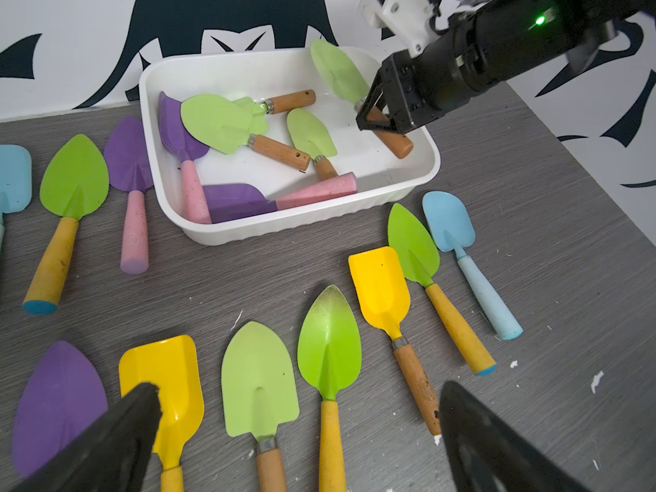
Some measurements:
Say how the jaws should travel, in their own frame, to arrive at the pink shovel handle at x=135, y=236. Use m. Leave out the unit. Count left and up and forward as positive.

(+0.168, -0.051, +0.213)

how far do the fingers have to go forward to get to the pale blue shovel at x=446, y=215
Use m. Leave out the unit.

0.331

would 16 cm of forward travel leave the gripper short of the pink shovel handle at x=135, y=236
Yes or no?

yes

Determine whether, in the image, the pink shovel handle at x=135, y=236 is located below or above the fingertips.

above

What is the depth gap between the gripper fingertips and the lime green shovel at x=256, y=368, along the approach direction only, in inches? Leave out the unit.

5.8

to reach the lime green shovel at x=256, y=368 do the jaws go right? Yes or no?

no

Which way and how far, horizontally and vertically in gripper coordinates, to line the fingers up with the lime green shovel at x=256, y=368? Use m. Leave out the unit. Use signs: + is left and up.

(+0.037, -0.160)

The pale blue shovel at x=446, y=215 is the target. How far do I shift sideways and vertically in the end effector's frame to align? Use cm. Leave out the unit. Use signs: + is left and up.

(-22.6, -7.8)

